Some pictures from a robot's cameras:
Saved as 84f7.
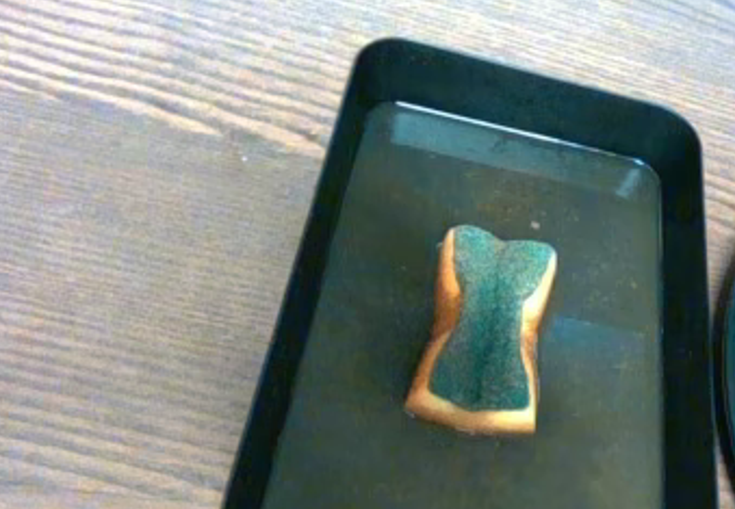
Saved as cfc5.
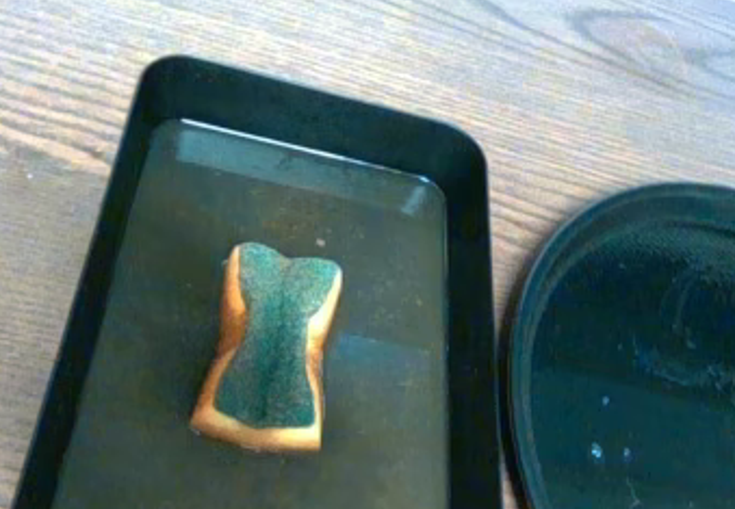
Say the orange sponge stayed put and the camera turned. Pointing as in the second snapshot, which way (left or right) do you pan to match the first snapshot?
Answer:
left
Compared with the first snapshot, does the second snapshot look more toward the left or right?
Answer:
right
